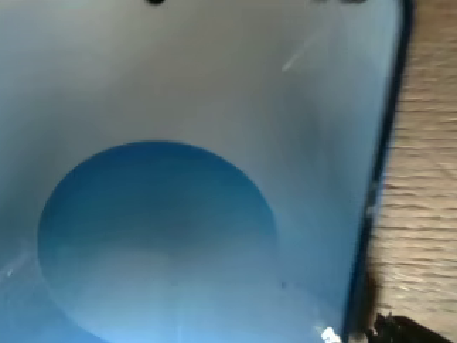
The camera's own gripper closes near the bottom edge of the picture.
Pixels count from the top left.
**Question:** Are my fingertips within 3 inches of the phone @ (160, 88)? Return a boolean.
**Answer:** True

